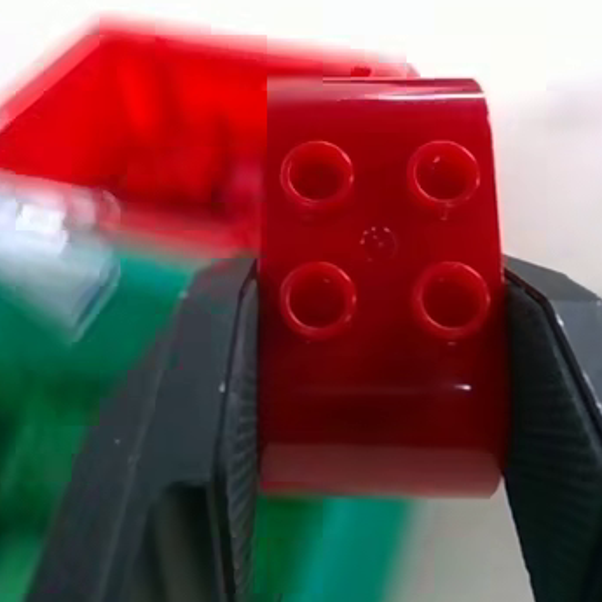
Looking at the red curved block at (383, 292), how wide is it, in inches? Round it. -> 1 inch
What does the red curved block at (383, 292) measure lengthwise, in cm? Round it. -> 5 centimeters
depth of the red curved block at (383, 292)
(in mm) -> 83 millimeters
